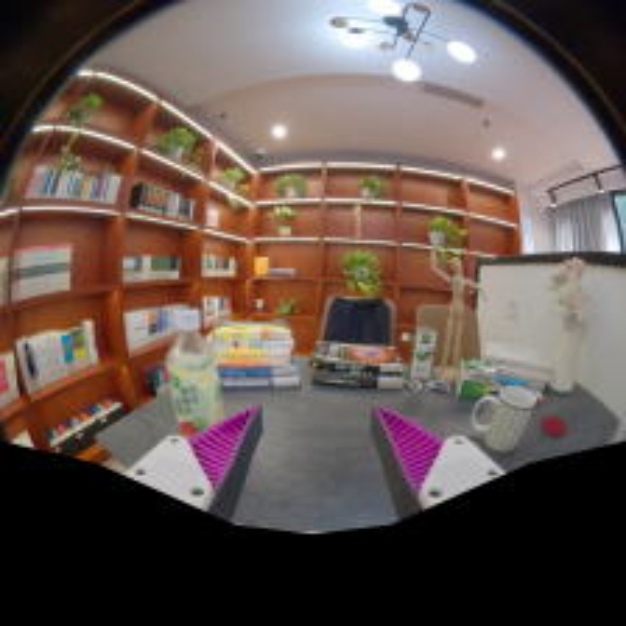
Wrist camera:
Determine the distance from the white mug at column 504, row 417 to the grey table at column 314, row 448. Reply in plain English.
Somewhere around 11.7 inches.
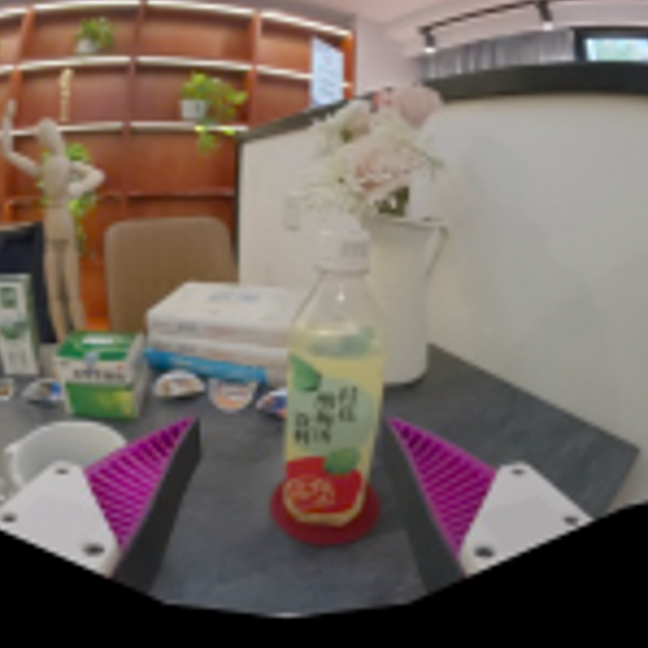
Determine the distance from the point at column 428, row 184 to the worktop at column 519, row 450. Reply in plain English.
Somewhere around 16.6 inches.
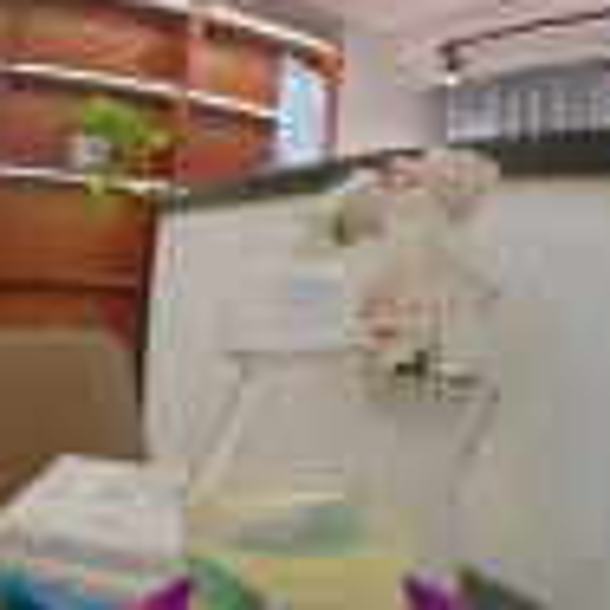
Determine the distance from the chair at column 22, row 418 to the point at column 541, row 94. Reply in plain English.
Somewhere around 104.3 inches.
